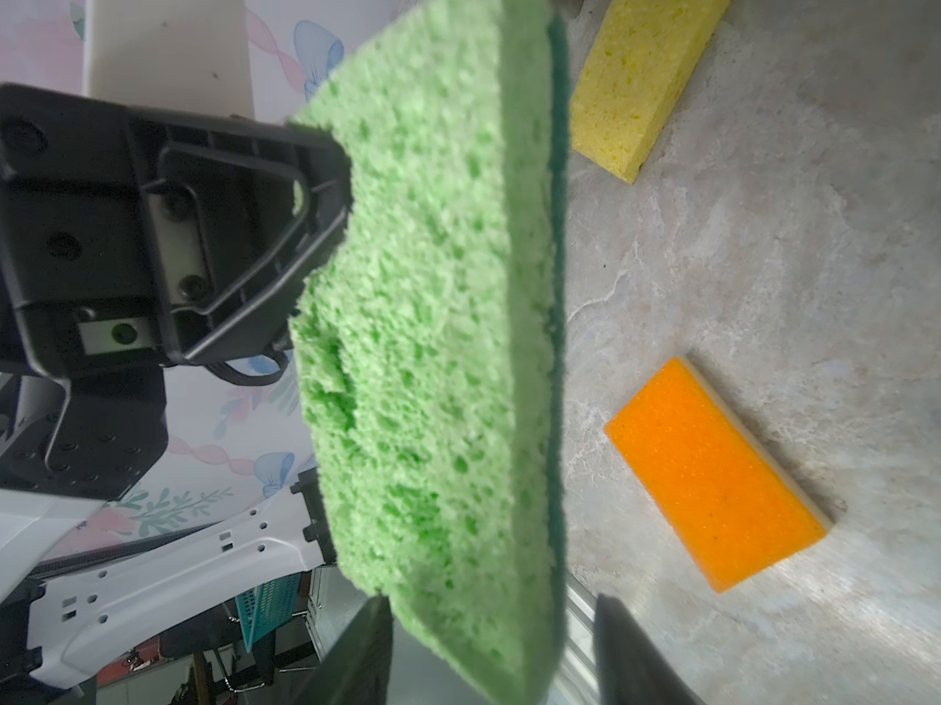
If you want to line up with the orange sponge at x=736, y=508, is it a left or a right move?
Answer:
Right.
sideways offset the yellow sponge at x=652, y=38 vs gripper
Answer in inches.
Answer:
4.2 in to the right.
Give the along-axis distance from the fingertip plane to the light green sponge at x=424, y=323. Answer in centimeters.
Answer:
1.1 cm.
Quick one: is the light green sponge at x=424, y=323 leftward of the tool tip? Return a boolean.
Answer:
True
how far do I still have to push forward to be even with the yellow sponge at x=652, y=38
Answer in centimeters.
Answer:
26.6 cm.
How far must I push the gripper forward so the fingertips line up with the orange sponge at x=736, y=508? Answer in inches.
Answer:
4.7 in.
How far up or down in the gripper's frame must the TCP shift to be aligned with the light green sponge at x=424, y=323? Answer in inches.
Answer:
2.4 in up.
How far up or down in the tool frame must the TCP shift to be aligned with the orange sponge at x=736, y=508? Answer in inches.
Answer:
3.2 in down.
